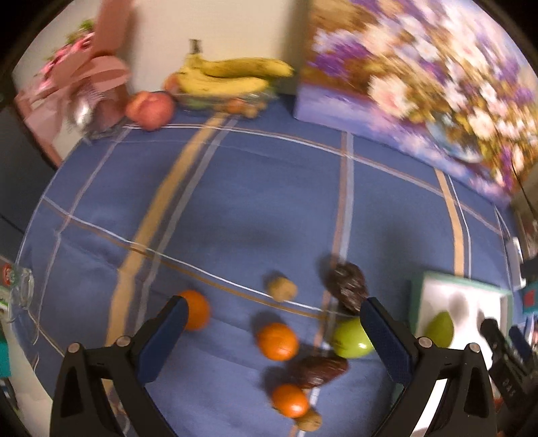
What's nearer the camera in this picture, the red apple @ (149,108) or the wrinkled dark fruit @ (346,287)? the wrinkled dark fruit
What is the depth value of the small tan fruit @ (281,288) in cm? ~19.1cm
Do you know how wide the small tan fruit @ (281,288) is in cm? ~2.4cm
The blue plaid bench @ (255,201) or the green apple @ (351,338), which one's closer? the green apple
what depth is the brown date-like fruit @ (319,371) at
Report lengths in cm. ~15.1cm
